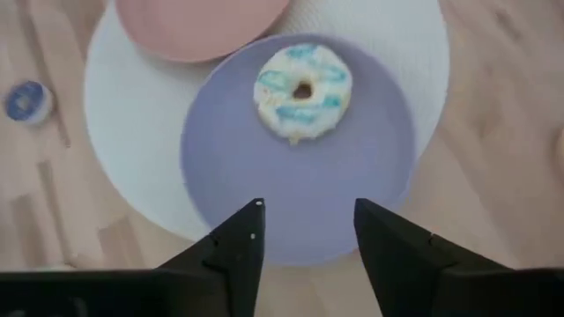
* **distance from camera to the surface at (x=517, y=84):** 24.0 cm
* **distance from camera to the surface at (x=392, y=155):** 23.4 cm
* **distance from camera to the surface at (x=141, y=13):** 29.9 cm
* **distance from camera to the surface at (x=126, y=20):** 28.8 cm
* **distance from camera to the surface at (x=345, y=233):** 23.2 cm
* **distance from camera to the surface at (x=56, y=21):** 33.8 cm
